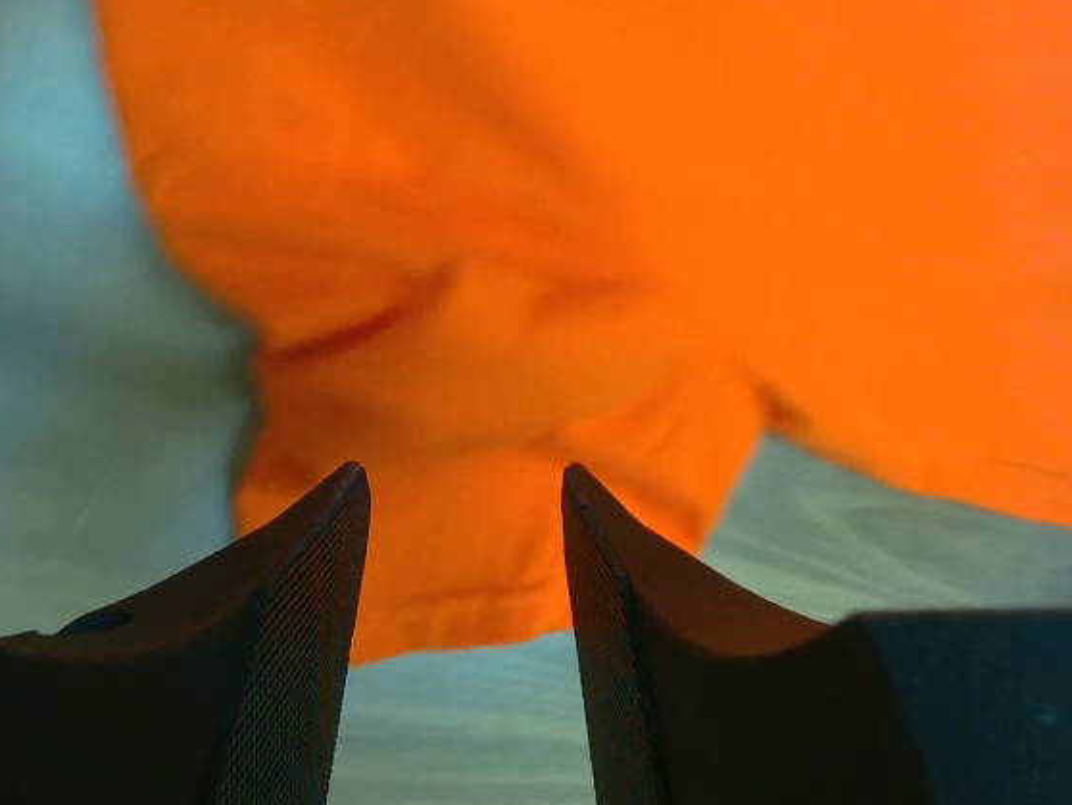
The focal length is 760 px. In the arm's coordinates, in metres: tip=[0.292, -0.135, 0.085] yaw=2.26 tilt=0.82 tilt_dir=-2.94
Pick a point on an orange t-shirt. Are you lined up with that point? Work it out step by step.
Orange t-shirt: pixel (617, 196)
Spot straight below the gripper: (372, 427)
Error right in the picture: about 0.081 m
Error up in the picture: about 0.062 m
Picture right, in the arm's axes = (cos(yaw), sin(yaw)) = (cos(2.26), sin(2.26)) = (-0.636, 0.772)
Picture up, in the arm's axes = (-sin(yaw), cos(yaw)) = (-0.772, -0.636)
Move = error right * picture right + error up * picture up = 0.081 * (-0.636, 0.772) + 0.062 * (-0.772, -0.636) = (-0.099, 0.023) m
New position = tip + move = (0.292, -0.135) + (-0.099, 0.023) = (0.193, -0.112) m
Distance to move = sqrt((-0.099)^2 + 0.023^2) = 0.102 m
Lined up (within 0.02 m)? 0.102 >= 0.02, so no
